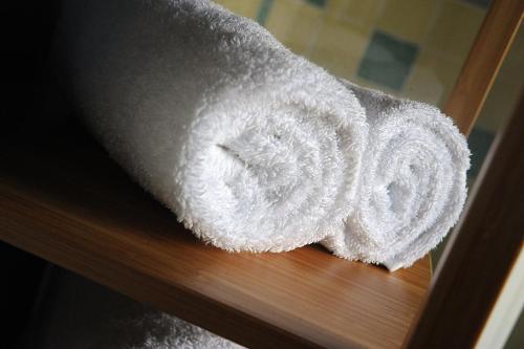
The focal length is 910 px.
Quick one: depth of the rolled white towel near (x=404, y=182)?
Roughly 60.1cm.

